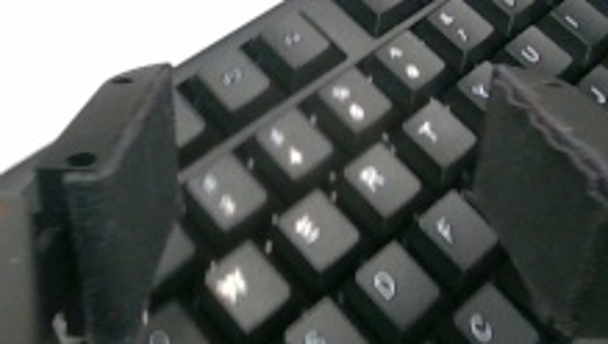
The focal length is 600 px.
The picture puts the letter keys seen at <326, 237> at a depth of 125 millimeters.
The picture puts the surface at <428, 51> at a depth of 150 millimeters.
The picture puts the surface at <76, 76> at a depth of 162 millimeters.
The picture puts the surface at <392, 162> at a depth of 135 millimeters.
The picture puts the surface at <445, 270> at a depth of 127 millimeters.
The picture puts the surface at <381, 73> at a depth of 148 millimeters.
